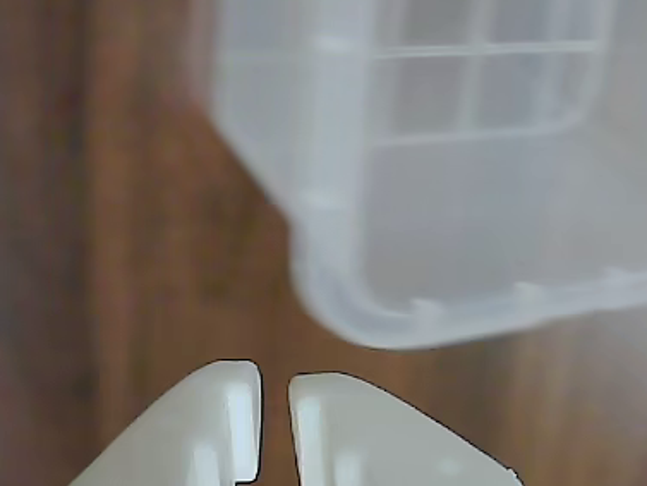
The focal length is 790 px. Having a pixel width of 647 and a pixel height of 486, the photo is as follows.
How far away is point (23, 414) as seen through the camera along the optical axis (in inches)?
11.55

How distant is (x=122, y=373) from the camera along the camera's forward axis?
294mm

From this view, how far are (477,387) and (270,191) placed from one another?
0.140m

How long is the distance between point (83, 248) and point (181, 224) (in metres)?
0.037

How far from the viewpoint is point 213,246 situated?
27.9 cm

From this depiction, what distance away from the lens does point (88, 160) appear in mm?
255

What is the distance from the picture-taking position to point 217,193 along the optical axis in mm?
270

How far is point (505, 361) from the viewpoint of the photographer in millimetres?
340

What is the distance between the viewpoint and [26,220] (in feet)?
0.852

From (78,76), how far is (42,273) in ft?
0.243

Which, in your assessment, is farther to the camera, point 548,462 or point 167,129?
point 548,462

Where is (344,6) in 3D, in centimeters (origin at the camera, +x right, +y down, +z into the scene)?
(0.4, -4.7, 15.2)

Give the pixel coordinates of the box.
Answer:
[323,244]

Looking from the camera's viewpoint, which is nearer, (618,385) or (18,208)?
(18,208)

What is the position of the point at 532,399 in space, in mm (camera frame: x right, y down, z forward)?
(98, 76, 356)

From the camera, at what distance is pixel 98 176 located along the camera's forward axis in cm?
25.8

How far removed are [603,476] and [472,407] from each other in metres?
0.117
